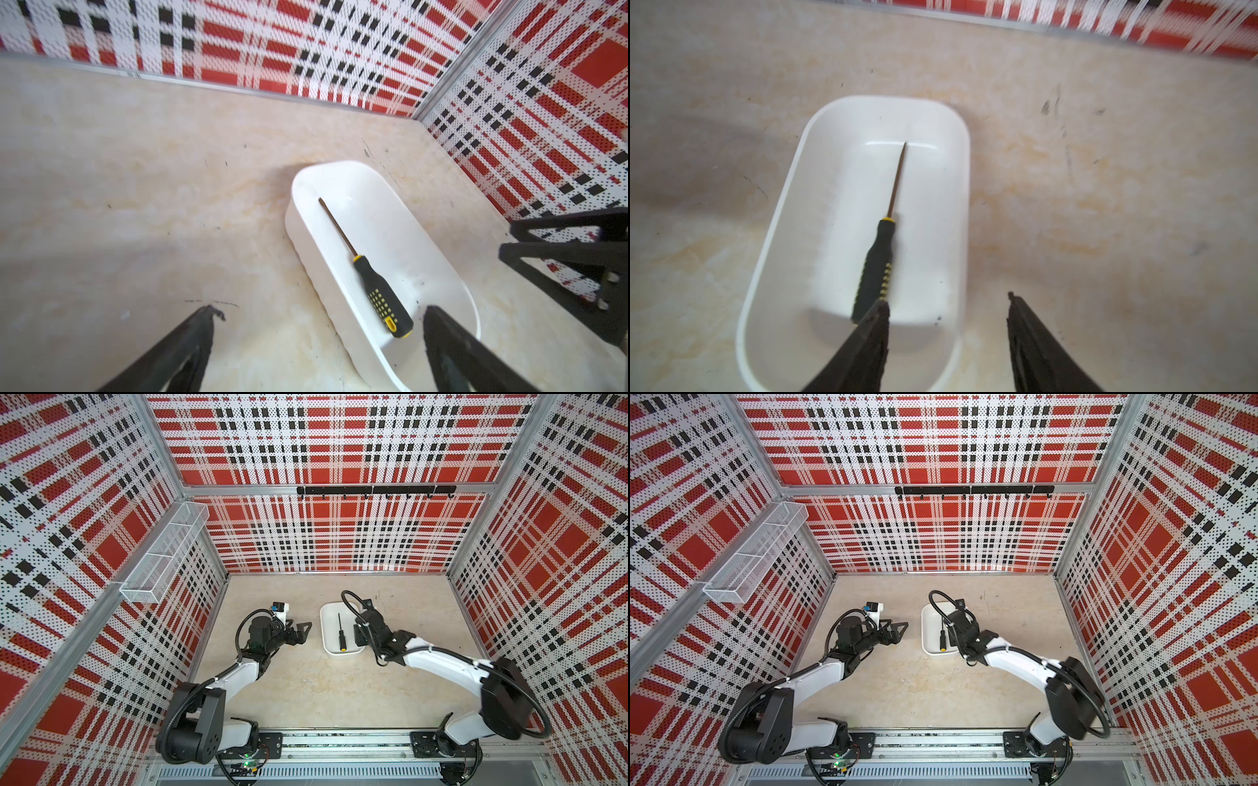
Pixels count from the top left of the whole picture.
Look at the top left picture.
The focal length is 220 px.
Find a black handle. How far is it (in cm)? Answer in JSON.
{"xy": [377, 291], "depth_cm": 26.0}
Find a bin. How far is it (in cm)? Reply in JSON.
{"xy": [401, 237], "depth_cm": 31.3}
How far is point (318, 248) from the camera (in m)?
0.21
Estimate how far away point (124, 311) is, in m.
0.18
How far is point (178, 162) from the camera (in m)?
0.28
